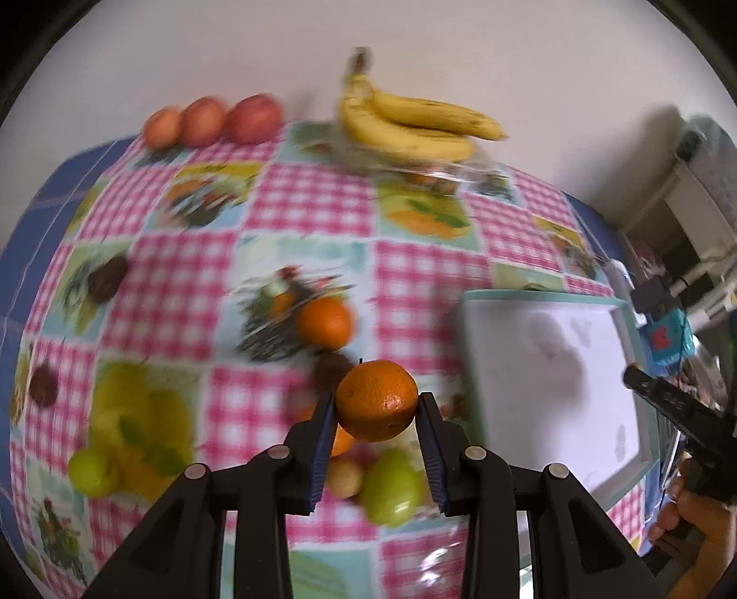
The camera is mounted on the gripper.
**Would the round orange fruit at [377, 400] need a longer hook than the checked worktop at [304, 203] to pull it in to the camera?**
no

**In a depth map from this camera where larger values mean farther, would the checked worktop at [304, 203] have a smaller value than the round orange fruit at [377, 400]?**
no

